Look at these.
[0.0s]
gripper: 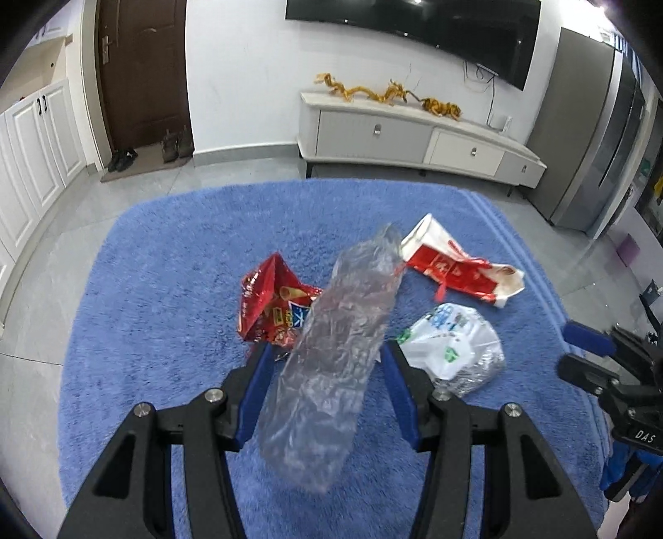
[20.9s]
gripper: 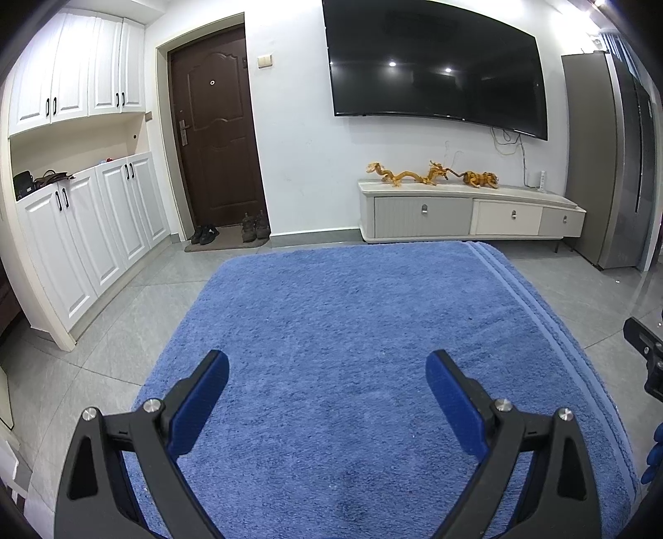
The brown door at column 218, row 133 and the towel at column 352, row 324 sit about 2254 mm from each other.
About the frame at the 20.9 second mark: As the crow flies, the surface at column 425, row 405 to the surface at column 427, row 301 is 169 mm.
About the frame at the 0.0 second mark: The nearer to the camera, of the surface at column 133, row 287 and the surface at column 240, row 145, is the surface at column 133, row 287.
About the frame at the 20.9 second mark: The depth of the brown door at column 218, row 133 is 1832 mm.
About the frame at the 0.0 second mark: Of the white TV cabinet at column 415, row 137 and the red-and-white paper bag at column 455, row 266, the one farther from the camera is the white TV cabinet.
